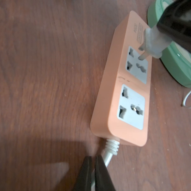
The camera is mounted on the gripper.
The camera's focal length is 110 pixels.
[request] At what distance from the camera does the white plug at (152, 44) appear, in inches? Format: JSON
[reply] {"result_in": 3.9}
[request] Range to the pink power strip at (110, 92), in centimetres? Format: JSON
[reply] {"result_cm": 9.6}
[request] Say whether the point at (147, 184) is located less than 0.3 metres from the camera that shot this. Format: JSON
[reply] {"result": true}
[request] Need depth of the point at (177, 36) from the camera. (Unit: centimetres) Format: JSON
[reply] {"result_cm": 7.6}
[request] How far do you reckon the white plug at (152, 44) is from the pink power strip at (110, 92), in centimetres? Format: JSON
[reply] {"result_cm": 5.7}
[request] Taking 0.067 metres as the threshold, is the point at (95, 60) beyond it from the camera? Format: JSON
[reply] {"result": true}
